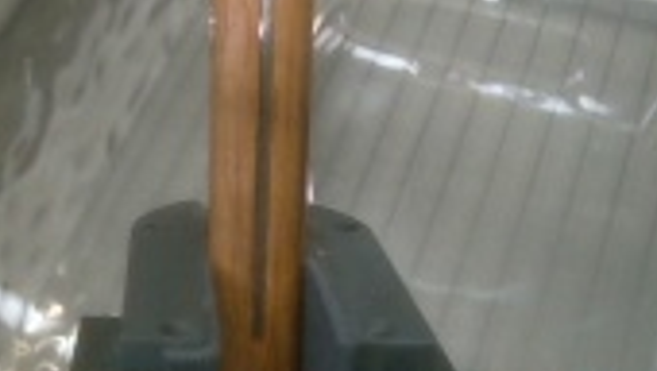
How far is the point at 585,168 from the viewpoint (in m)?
0.241

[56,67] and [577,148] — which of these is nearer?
[56,67]

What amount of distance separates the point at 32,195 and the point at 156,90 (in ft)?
0.208

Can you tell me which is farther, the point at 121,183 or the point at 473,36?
the point at 473,36

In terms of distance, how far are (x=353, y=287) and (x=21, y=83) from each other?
4.69 inches

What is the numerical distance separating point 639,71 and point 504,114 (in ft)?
0.132

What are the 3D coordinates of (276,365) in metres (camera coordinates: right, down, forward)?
(-0.006, 0.019, 0.087)

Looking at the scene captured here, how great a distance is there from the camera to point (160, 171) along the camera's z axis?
23.6cm

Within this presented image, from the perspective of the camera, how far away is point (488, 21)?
266 mm

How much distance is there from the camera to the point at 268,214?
0.088 metres

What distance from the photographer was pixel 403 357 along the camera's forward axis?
0.076 metres

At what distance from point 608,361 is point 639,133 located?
2.64 inches

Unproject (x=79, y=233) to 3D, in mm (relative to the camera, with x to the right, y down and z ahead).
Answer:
(-68, 13, 223)

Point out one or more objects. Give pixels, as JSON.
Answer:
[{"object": "wood-handled utensil", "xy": [260, 137]}]

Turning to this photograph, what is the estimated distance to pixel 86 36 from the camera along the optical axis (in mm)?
200

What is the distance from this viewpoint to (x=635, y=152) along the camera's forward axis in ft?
0.798

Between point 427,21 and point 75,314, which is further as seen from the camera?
point 427,21

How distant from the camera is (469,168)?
9.46 inches
